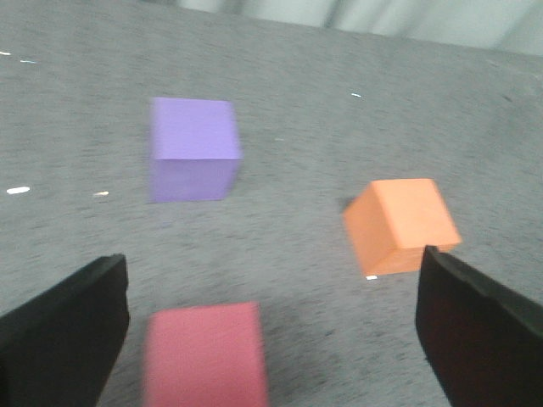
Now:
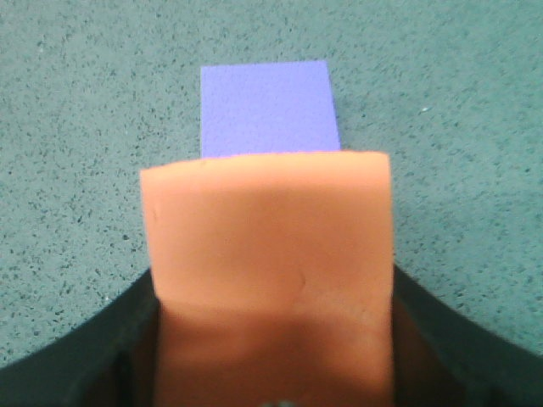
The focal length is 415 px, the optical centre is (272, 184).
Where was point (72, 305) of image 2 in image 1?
[45, 252]
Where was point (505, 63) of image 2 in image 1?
[319, 116]
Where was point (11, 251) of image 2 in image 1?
out of view
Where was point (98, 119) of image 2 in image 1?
[52, 131]
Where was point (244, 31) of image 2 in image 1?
[158, 82]
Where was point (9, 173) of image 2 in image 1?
out of view
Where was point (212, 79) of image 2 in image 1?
[154, 105]
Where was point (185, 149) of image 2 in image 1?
[121, 154]
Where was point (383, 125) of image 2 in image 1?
[252, 146]
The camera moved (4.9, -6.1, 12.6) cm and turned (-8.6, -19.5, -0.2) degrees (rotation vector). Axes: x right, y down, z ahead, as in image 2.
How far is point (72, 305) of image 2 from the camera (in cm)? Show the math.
Same point in image 1: (45, 252)
Lens distortion: small
With the camera's turn undone = (45, 252) rotated by (8.6, 19.5, 0.2) degrees = (207, 184)
Shift in x = 207 − 72 = 135 px
Pixels from centre = 207 − 272 = -65 px
Depth = (focal length × move right − pixels from centre × move ahead) / shift = (415 × 4.9 − (-65) × 12.6) / 135 = (2033.5 − (-819)) / 135 = 2852.5 / 135 = 21.1 cm
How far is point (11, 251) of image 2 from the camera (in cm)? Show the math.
Same point in image 1: out of view, so can't triangulate
Estimated depth ≈ 22.1 cm
